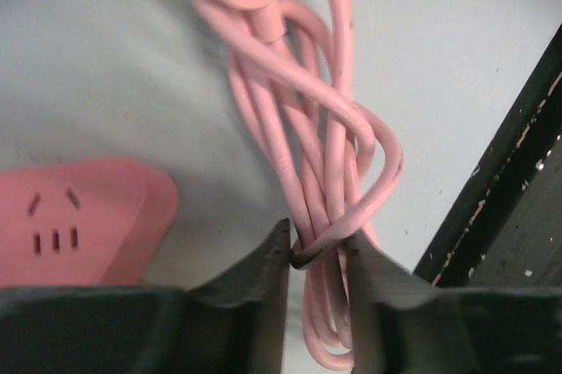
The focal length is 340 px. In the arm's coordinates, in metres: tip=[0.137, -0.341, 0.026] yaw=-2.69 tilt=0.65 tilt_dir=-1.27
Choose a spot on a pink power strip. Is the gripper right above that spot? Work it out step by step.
Pink power strip: at (83, 214)
Where the gripper would land: (320, 230)
Gap right in the image: about -0.088 m
Gap up in the image: about 0.016 m
Image right, in the arm's axes = (cos(yaw), sin(yaw)) = (cos(-2.69), sin(-2.69)) = (-0.900, -0.436)
Image up, in the arm's axes = (-sin(yaw), cos(yaw)) = (0.436, -0.900)
Move = gap right * image right + gap up * image up = -0.088 * (-0.900, -0.436) + 0.016 * (0.436, -0.900) = (0.086, 0.024) m
Goal = tip + move = (0.137, -0.341) + (0.086, 0.024) = (0.223, -0.317) m
Length of the move = sqrt(0.086^2 + 0.024^2) = 0.089 m
Lined up (within 0.02 m)? 0.089 >= 0.02, so no
